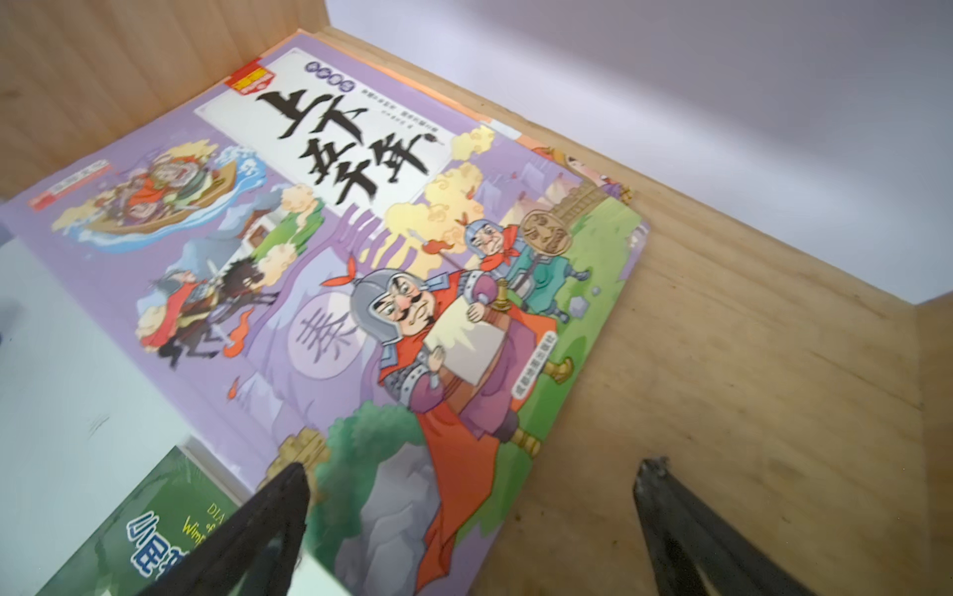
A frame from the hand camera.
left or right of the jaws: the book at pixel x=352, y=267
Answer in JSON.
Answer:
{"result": "left"}
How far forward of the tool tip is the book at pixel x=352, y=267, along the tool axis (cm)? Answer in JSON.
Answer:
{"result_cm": 6.6}
